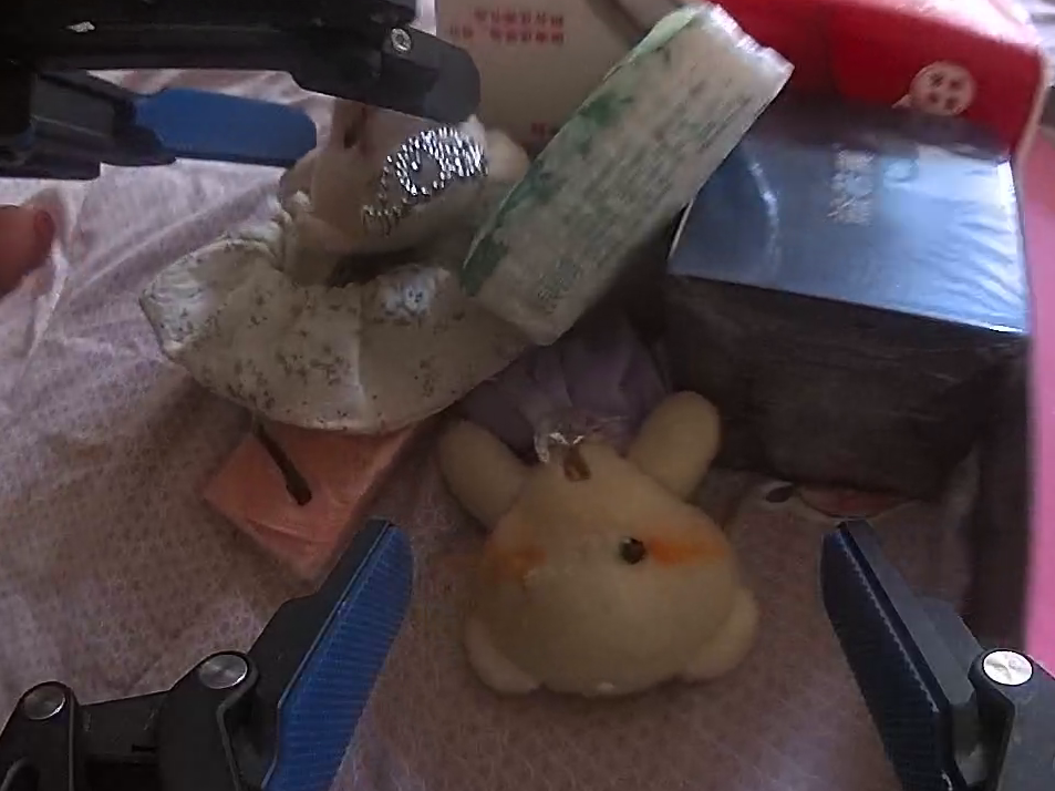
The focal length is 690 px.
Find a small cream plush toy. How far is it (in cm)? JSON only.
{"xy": [608, 588], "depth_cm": 12.5}
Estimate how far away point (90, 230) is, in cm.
21.5
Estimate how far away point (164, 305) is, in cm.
14.3
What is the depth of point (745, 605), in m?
0.136
